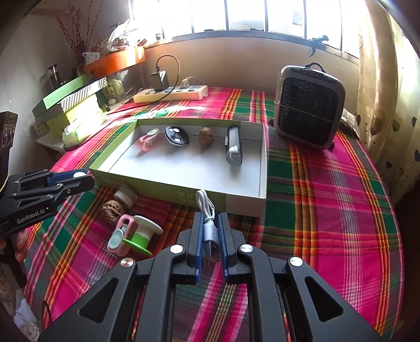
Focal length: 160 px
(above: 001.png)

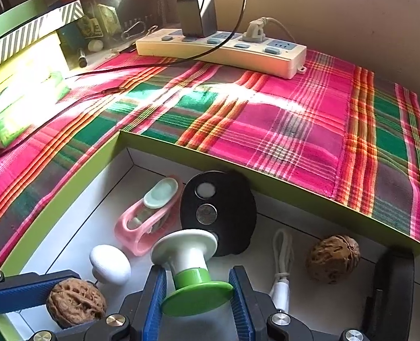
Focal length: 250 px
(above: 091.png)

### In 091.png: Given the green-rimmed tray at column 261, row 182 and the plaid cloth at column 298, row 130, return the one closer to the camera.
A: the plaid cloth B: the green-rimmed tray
B

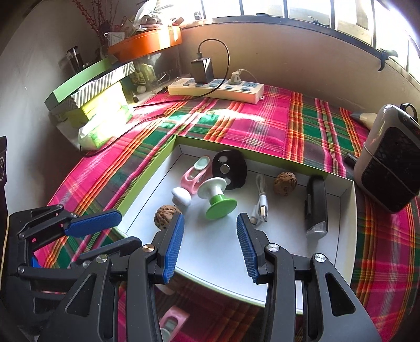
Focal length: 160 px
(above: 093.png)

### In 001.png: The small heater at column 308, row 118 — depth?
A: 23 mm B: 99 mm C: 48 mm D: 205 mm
D

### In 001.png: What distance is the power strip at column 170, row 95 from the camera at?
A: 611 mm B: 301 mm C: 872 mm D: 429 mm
D

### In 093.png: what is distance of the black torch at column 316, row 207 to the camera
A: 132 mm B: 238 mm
A

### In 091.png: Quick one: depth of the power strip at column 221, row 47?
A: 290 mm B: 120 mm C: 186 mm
A

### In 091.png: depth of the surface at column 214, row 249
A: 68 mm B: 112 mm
B

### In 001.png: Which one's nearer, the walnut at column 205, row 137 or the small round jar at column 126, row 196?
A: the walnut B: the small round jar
B

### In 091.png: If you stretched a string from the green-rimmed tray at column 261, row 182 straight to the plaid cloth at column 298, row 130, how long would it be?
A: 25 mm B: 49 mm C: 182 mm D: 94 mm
D

